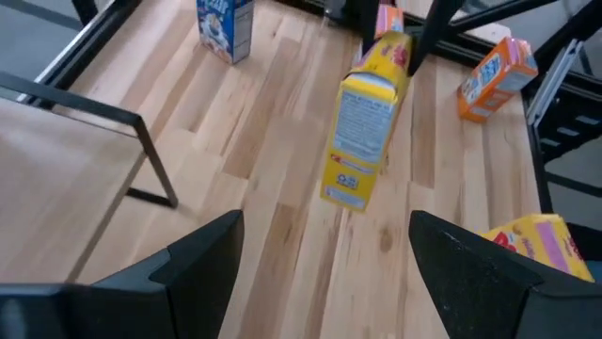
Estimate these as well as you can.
which direction should the robot hand go, and how much, to face the blue cereal box seen at (224, 14) straight on Answer: 12.1 centimeters left, 11.7 centimeters up
What lateral offset separates the yellow cereal box seen at (536, 235) from the gripper's fingertips? Answer: 23.2 centimeters right
How far must the end effector move forward until its tips are level with the blue cereal box seen at (224, 14)? Answer: Approximately 37.4 centimeters
Wrist camera view: which way, up or down, to aim the gripper at the yellow cereal box seen at (536, 235)? Answer: Down
